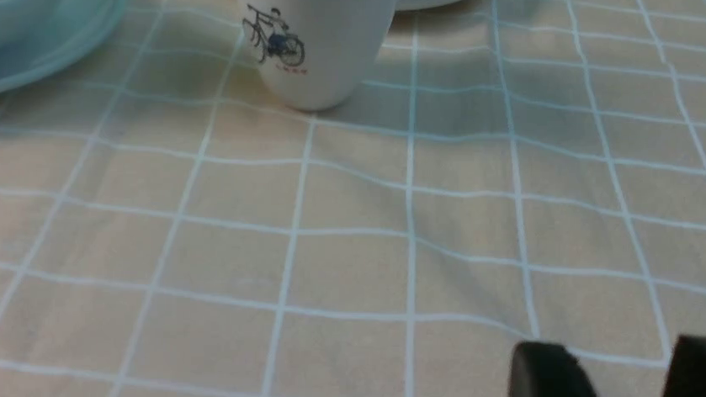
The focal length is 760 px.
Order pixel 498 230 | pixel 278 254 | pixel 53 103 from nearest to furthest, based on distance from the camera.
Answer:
pixel 278 254 → pixel 498 230 → pixel 53 103

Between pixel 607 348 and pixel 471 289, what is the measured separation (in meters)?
0.053

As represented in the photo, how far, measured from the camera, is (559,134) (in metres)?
0.379

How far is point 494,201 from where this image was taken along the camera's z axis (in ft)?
1.103

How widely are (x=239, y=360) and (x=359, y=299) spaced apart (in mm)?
51

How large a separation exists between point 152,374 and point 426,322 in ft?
0.324

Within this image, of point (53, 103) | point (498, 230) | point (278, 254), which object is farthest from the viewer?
point (53, 103)

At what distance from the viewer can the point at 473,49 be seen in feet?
1.417

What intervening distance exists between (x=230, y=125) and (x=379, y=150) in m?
0.071

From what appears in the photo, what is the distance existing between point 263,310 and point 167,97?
0.456ft

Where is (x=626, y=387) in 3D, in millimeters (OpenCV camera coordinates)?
(96, 66, 271)

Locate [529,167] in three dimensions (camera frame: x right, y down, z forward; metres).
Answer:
(0.082, -0.014, 0.356)

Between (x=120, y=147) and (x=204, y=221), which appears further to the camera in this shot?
(x=120, y=147)

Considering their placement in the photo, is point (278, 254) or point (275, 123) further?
point (275, 123)

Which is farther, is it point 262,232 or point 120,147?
point 120,147

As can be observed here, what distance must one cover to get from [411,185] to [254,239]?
7.7 centimetres

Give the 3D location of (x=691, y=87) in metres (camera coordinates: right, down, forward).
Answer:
(0.186, -0.061, 0.426)

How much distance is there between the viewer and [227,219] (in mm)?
311

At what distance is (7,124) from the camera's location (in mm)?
341

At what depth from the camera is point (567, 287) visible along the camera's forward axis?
0.995 feet

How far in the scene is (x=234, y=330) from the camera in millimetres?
270

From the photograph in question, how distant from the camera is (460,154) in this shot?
359 mm

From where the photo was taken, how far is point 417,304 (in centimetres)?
28.8
